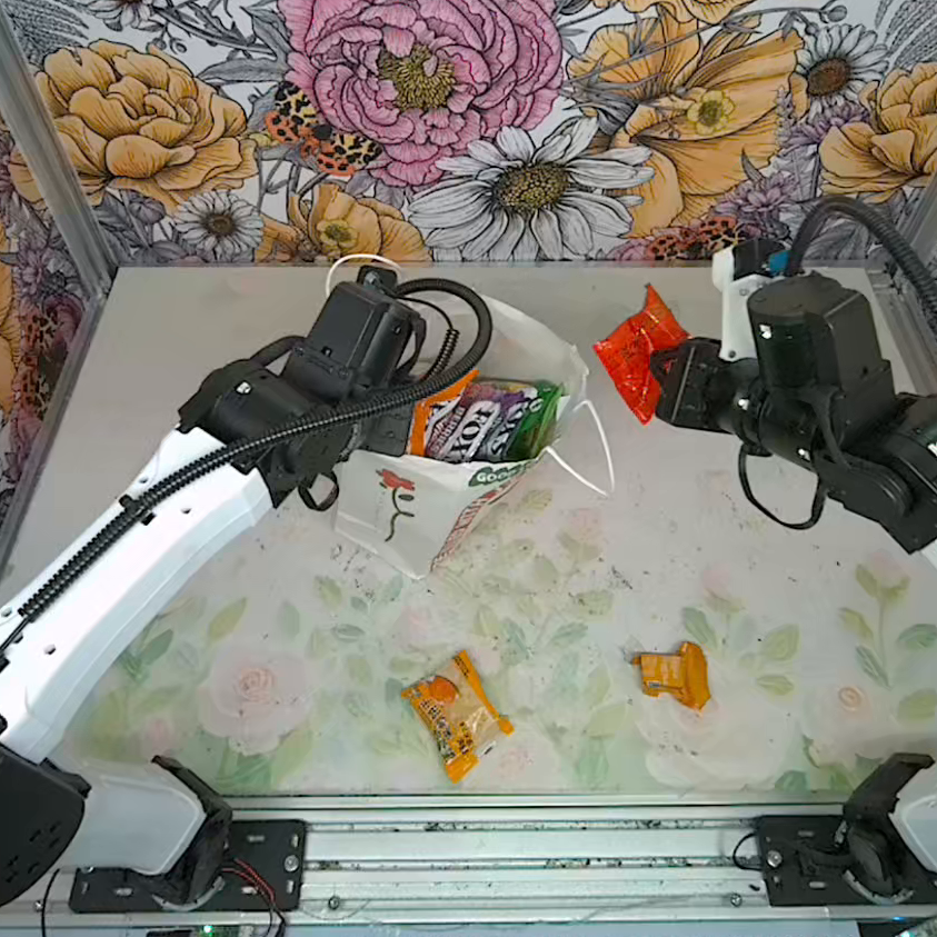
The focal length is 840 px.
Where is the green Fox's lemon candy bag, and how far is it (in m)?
(535, 427), 0.834 m
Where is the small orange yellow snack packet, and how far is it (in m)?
(462, 720), 0.816 m
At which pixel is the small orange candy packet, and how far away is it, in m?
(681, 673), 0.854 m
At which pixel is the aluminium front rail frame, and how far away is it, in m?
(371, 857), 0.771 m
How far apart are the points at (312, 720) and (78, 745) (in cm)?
23.4
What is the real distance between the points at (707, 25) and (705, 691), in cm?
73.8
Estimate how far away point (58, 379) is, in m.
1.152
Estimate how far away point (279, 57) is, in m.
1.008
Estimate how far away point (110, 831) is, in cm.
54.4
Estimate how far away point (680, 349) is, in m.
0.617
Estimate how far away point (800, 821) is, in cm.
77.4
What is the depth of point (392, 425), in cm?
68.3
